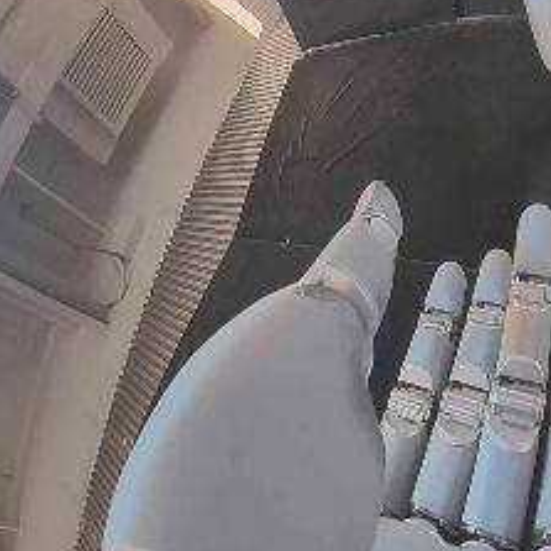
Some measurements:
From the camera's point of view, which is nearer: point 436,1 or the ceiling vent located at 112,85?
point 436,1
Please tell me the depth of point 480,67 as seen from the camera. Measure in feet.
approx. 2.9 ft
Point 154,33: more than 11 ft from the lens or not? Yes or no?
no
